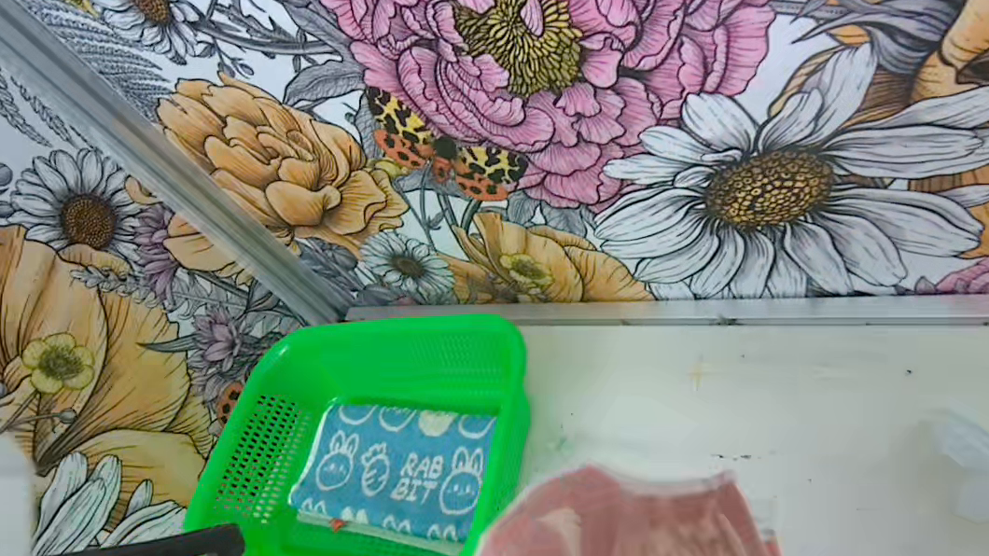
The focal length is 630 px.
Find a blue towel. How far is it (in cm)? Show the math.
Pixel: (395, 474)
Edges: (377, 535), (403, 408)
Size in the image = √((403 - 377)² + (535 - 408)²) = 130 px
Actual size ≈ 13.1 cm
Distance = focal length × actual size / size in the image = 630 × 13.1 / 130 = 63.5 cm
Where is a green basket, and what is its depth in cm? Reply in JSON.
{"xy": [407, 361], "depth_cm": 70.8}
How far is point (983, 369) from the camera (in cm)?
49.4
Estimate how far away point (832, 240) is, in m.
0.54
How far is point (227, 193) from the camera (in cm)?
76.6
